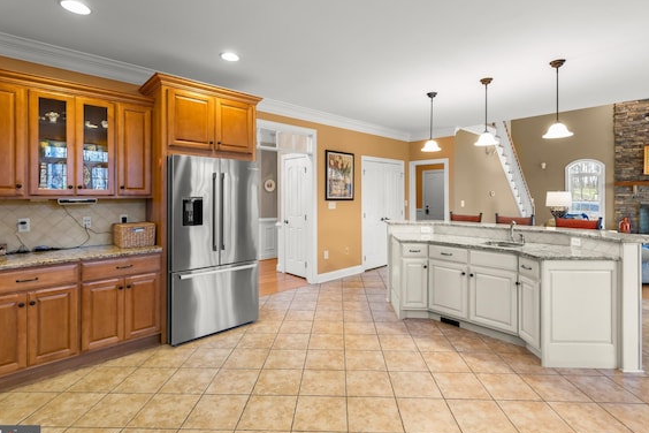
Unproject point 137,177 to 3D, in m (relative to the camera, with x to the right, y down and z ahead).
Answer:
(-1.76, -0.37, 3.16)

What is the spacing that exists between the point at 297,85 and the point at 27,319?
10.7 feet

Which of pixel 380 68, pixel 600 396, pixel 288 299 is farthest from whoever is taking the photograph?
pixel 288 299

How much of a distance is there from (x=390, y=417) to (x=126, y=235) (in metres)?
2.59

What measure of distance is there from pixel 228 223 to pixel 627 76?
14.8 ft

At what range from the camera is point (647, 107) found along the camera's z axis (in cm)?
766

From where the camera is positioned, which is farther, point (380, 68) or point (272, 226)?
point (272, 226)

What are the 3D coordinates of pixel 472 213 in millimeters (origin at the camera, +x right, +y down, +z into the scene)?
(2925, -63, 6553)

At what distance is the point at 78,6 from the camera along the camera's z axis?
7.42ft

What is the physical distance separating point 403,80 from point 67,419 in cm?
404

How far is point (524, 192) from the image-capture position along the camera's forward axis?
23.8ft

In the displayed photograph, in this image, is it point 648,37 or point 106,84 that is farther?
point 106,84

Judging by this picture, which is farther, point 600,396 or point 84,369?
point 84,369

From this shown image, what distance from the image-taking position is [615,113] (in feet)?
26.8

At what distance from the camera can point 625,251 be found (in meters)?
2.51

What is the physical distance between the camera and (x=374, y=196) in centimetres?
614

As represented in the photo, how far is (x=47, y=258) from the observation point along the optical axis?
2594mm

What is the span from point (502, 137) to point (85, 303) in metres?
7.34

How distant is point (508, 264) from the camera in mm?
3014

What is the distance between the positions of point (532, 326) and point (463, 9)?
100 inches

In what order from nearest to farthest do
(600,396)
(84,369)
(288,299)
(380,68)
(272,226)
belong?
(600,396) < (84,369) < (380,68) < (288,299) < (272,226)

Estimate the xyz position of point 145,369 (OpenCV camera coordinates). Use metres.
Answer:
(-1.42, 1.21, 2.72)

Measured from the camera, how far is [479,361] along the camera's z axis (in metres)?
2.79
